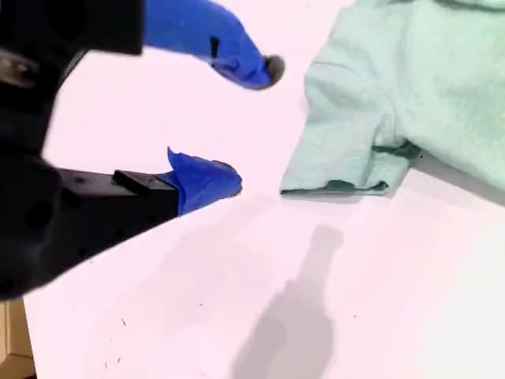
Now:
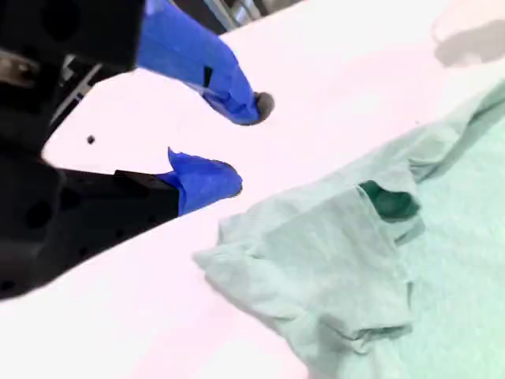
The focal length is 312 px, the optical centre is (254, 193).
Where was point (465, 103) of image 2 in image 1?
out of view
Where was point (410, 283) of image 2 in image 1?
out of view
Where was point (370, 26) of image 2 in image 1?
out of view
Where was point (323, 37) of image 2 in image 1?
out of view
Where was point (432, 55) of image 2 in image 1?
out of view
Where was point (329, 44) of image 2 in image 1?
out of view
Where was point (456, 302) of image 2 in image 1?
out of view
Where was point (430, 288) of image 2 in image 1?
out of view
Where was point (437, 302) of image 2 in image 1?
out of view
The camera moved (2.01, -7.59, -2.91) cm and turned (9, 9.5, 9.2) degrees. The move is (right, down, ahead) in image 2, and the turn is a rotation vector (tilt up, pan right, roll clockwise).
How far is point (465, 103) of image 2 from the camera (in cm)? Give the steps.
In image 1: out of view, so can't triangulate
Estimated depth ≈ 19.2 cm
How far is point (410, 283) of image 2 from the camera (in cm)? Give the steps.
In image 1: out of view, so can't triangulate
Estimated depth ≈ 16.8 cm
